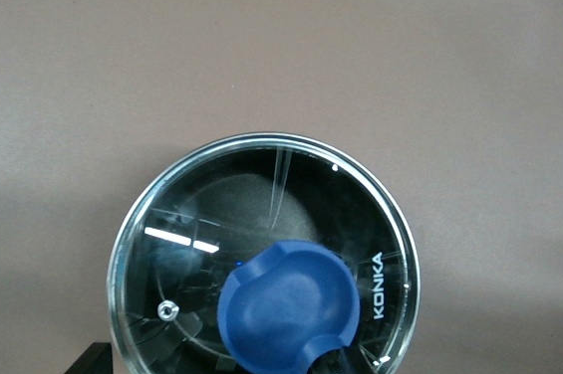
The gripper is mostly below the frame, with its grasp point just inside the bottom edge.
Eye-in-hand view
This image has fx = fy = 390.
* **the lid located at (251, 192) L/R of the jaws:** right
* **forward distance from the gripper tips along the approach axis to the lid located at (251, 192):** 0.112 m
